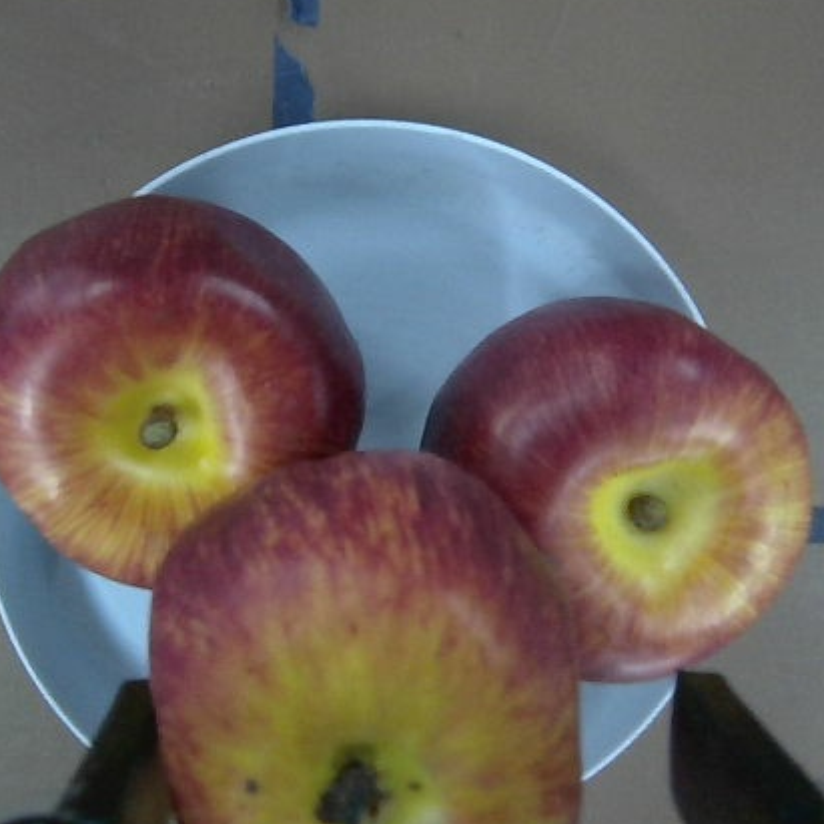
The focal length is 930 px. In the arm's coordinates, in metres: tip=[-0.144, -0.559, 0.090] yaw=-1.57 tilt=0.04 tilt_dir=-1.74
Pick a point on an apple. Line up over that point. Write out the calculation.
Apple: at (365, 670)
Going straight down, the gripper lands at: (385, 555)
Error right in the picture ~ -0.010 m
Error up in the picture ~ 0.027 m (measured parallel to the ground, though from here the point appears below the landing spot)
Picture right, in the arm's axes = (cos(yaw), sin(yaw)) = (cos(-1.57), sin(-1.57)) = (0.001, -1.000)
Picture up, in the arm's axes = (-sin(yaw), cos(yaw)) = (1.000, 0.001)
Move = error right * picture right + error up * picture up = -0.010 * (0.001, -1.000) + 0.027 * (1.000, 0.001) = (0.027, 0.010) m
Target = tip + move = (-0.144, -0.559) + (0.027, 0.010) = (-0.117, -0.549) m
Length of the move = sqrt(0.027**2 + 0.010**2) = 0.029 m
Lined up before the move (within 0.02 m)? 0.029 >= 0.02, so no
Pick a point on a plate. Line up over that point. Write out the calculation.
Plate: at (440, 231)
Going straight down, the gripper lands at: (385, 555)
Error right in the picture ~ 0.014 m
Error up in the picture ~ 0.085 m
Picture right, in the arm's axes = (cos(yaw), sin(yaw)) = (cos(-1.57), sin(-1.57)) = (0.001, -1.000)
Picture up, in the arm's axes = (-sin(yaw), cos(yaw)) = (1.000, 0.001)
Move = error right * picture right + error up * picture up = 0.014 * (0.001, -1.000) + 0.085 * (1.000, 0.001) = (0.085, -0.014) m
Target = tip + move = (-0.144, -0.559) + (0.085, -0.014) = (-0.059, -0.573) m
Length of the move = sqrt(0.085**2 + (-0.014)**2) = 0.086 m
Lined up before the move (within 0.02 m)? 0.086 >= 0.02, so no
